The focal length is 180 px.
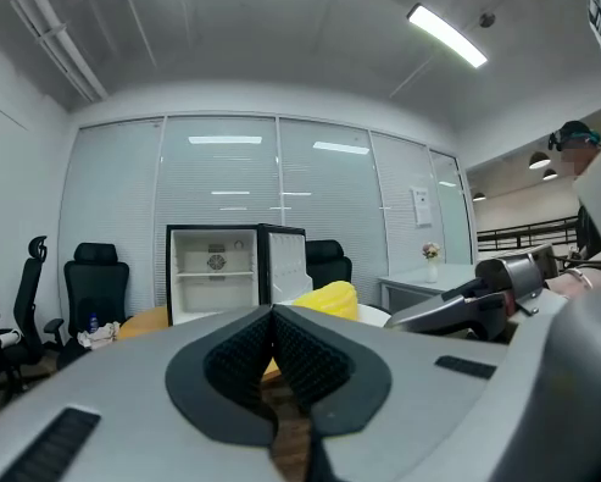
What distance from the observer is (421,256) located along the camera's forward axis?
2.077 m

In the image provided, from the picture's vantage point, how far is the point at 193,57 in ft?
4.055

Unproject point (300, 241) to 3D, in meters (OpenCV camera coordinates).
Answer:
(0.001, 0.000, 1.049)

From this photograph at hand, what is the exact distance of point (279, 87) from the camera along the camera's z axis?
1.583 meters

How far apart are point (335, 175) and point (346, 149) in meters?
0.362

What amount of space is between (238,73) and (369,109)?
5.495 feet

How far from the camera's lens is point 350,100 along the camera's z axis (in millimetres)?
1889

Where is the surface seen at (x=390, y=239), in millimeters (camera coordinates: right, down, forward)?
(959, 1, 1908)

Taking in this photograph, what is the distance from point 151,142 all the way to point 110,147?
1.471 ft

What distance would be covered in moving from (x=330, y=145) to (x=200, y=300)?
1770 mm

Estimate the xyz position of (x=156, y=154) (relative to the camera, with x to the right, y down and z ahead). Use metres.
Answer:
(-1.222, -0.727, 1.170)

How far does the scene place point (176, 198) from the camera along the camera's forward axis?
1227mm

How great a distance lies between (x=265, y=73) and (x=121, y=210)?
204.2 centimetres

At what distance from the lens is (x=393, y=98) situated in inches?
85.71

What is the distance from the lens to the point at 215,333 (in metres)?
0.074

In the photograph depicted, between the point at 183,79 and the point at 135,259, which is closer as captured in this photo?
the point at 135,259

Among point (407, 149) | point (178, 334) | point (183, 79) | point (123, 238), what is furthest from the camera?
point (407, 149)

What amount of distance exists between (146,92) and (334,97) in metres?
2.122

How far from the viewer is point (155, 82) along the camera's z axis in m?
1.117

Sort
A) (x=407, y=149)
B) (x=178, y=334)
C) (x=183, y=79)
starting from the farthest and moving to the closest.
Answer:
(x=407, y=149), (x=183, y=79), (x=178, y=334)

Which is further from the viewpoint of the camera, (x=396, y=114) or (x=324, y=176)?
(x=396, y=114)

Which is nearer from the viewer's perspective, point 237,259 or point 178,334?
point 178,334

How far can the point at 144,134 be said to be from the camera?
1125mm
